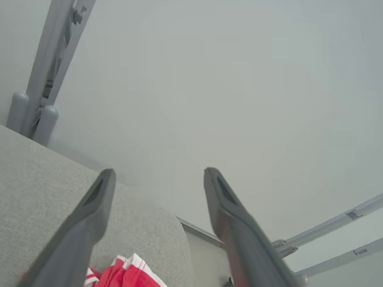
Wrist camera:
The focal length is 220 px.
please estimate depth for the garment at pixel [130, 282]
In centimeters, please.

20.6cm

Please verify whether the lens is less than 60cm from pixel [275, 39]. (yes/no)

Yes

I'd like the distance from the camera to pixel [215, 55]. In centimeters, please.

48.5cm

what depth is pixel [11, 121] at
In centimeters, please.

52.8cm

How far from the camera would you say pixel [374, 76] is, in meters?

0.519m

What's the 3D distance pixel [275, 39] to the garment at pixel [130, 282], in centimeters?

48.9cm

